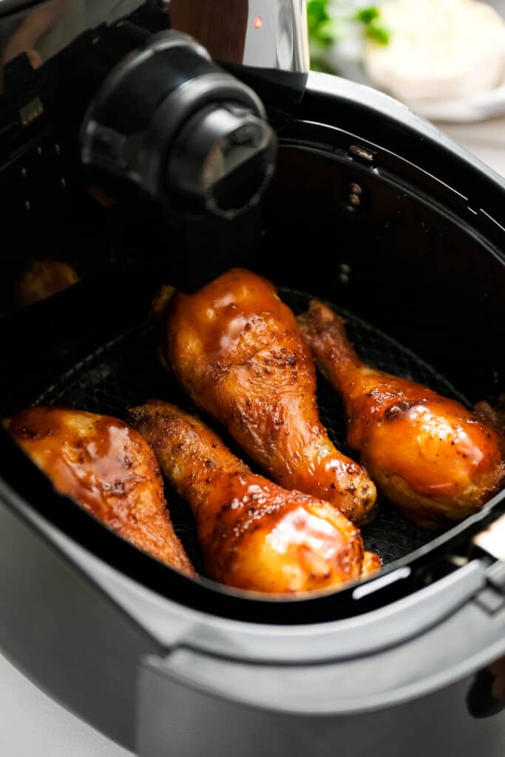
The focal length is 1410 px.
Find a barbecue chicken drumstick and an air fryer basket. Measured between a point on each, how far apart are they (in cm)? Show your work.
Barbecue chicken drumstick: pixel (261, 387), depth: about 62.6 cm
Air fryer basket: pixel (148, 378), depth: about 67.1 cm
Difference in the image plane: about 5.3 cm
Depth difference = 67.1 - 62.6 = 4.5 cm
Total distance = sqrt(difference in the image plane^2 + depth difference^2) = sqrt(5.3^2 + 4.5^2) = 7.0 cm
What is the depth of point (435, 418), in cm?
60.2
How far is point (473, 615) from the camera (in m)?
0.499
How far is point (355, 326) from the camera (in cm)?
70.1
